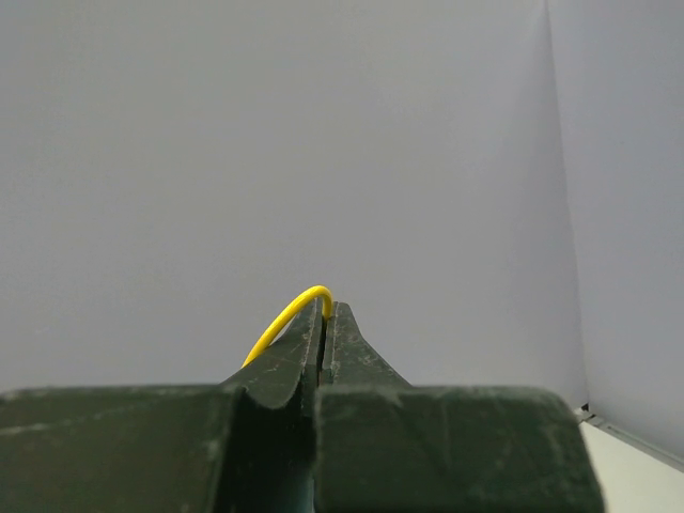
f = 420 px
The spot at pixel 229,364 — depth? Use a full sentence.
The estimated depth of the spot at pixel 229,364 from the camera is 659 millimetres.
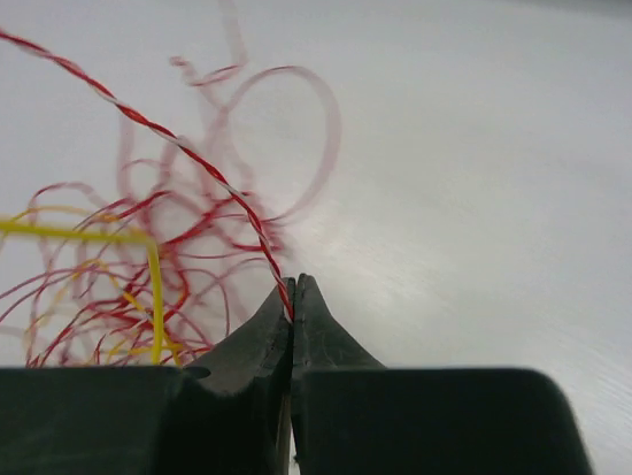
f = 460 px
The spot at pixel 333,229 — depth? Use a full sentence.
The estimated depth of the spot at pixel 333,229 from the camera is 258 millimetres.
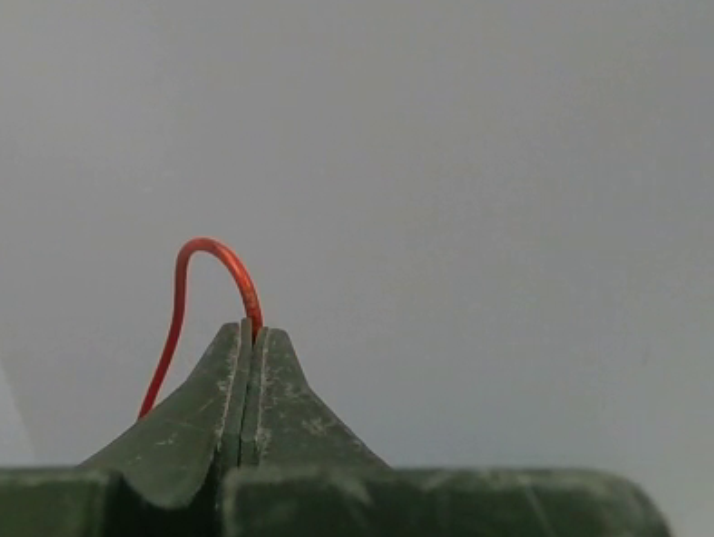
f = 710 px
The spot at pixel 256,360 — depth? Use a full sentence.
The estimated depth of the spot at pixel 256,360 from the camera is 120 millimetres.
